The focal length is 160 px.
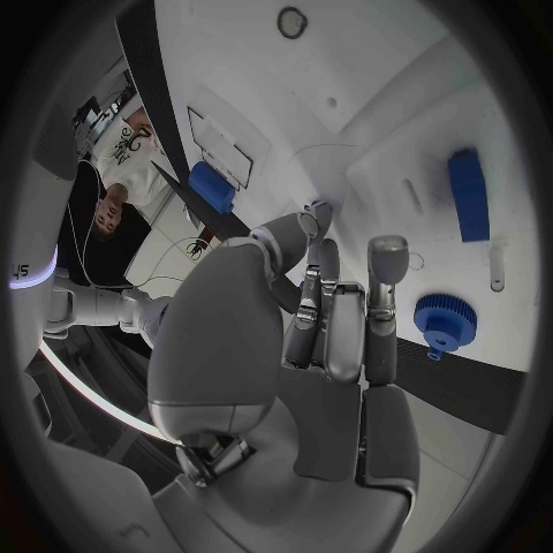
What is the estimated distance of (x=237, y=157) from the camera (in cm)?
10.2

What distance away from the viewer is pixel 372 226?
0.093 meters

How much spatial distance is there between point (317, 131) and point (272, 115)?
1.22 inches

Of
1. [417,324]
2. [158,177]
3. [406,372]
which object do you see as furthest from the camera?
[158,177]

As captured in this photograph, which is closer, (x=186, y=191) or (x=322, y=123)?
(x=322, y=123)

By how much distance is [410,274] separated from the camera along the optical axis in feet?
0.312

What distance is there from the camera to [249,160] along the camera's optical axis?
0.095m

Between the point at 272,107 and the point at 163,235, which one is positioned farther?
the point at 163,235

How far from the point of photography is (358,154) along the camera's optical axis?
66mm

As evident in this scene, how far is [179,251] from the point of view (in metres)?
1.294

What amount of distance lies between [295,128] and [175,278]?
1604mm

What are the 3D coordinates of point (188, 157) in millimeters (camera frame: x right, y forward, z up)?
(-142, 191, 149)

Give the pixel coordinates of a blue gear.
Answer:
(442, 322)

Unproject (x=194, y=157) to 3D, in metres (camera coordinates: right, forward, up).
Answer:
(-0.122, 0.179, 0.137)

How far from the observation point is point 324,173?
3.57 inches

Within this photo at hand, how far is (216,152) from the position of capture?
11.6 centimetres

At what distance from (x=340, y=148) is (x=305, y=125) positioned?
22mm

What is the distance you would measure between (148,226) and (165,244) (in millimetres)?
234
